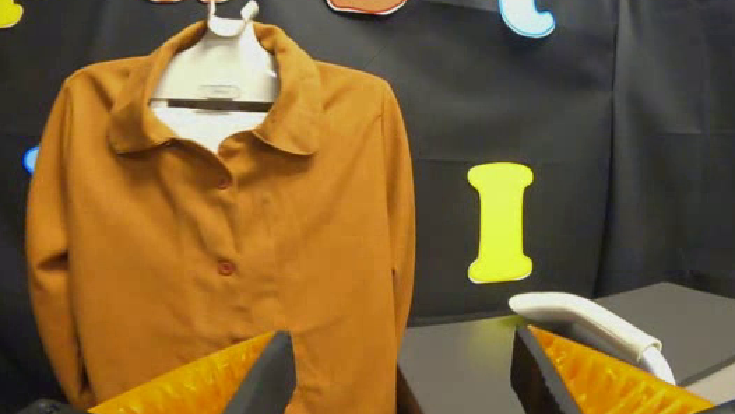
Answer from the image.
How much distance separates the camera from the bench at [482, 382]?
a: 8 inches b: 18 inches
b: 18 inches

What's the depth of the spot at pixel [704, 358] in this frame?
a: 10 inches b: 7 inches c: 15 inches
c: 15 inches

Let me know the depth of the spot at pixel [81, 287].
a: 31 inches b: 15 inches c: 63 inches
b: 15 inches

